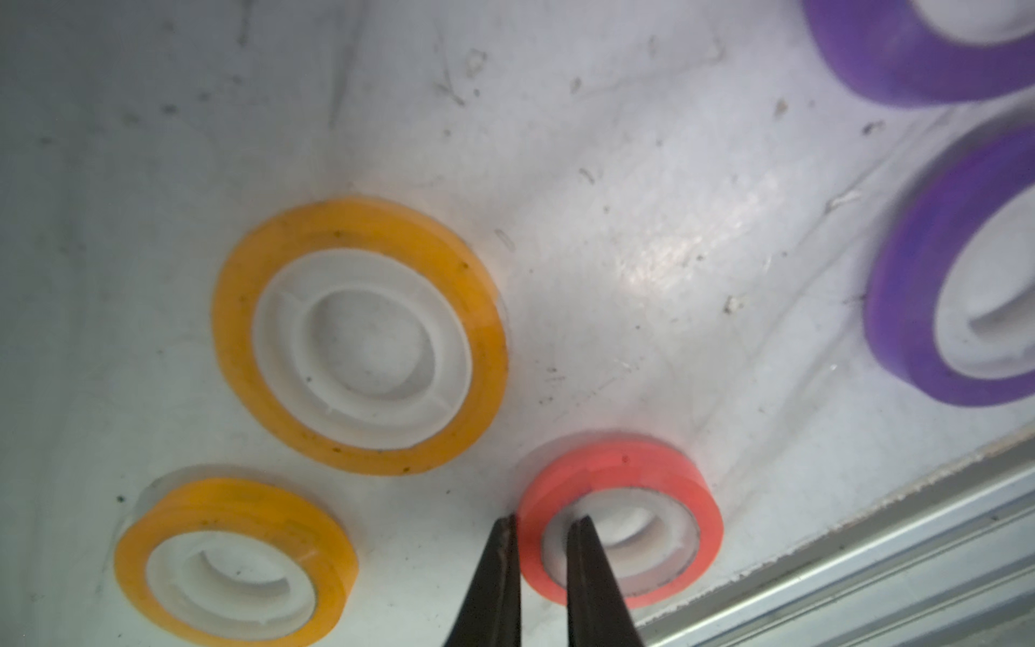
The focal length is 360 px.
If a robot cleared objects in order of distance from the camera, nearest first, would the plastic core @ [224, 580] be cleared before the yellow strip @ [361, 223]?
no
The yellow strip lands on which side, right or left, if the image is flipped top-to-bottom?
left
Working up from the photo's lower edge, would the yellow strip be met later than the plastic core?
yes
